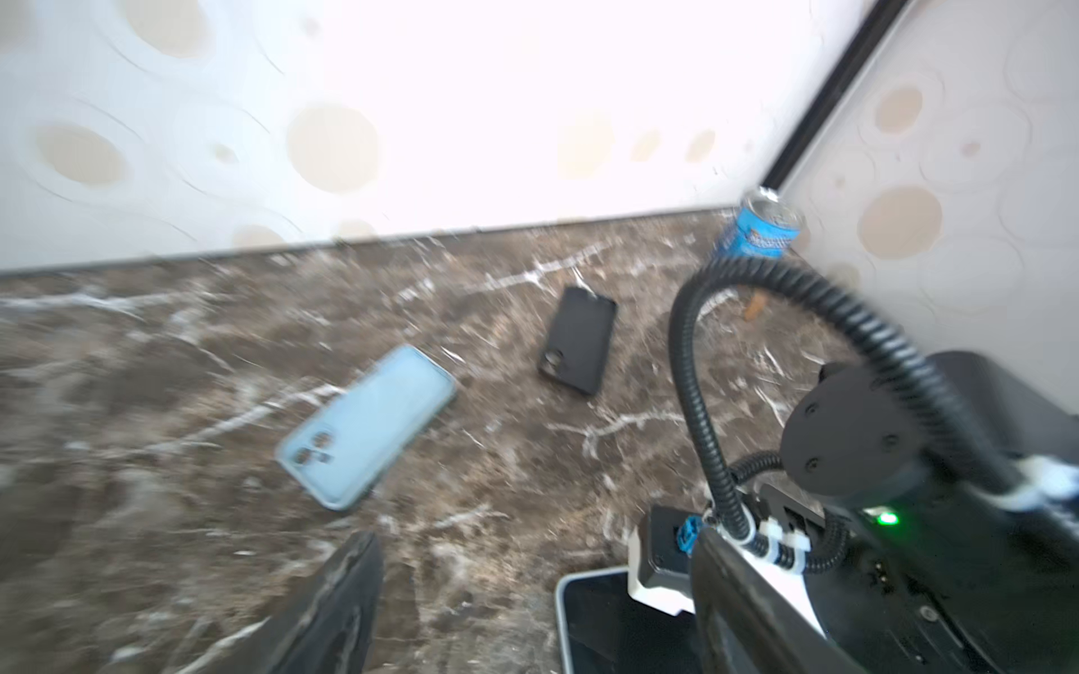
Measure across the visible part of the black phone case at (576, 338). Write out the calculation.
Physical size ≈ 7.3 cm
Endpoints: (549, 329), (608, 349)
Size in pixels = √((608 − 549)² + (349 − 329)²) = 62 px
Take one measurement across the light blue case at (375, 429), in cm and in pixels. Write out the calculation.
Physical size ≈ 7.8 cm
Endpoints: (341, 395), (399, 453)
Size in pixels = √((399 − 341)² + (453 − 395)²) = 82 px
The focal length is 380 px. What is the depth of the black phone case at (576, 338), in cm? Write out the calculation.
Distance from the camera = focal length × physical size ÷ size in pixels = 380 × 7.3 ÷ 62 = 44.7 cm
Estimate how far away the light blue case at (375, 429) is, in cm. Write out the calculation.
Distance from the camera = focal length × physical size ÷ size in pixels = 380 × 7.8 ÷ 82 = 36.1 cm
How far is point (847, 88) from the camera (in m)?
0.612
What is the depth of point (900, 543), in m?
0.131
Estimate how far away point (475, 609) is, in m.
0.280
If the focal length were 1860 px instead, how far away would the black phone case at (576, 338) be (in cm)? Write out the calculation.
Distance from the camera = focal length × physical size ÷ size in pixels = 1860 × 7.3 ÷ 62 = 219.0 cm
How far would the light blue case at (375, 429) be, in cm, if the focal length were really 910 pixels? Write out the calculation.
Distance from the camera = focal length × physical size ÷ size in pixels = 910 × 7.8 ÷ 82 = 86.6 cm
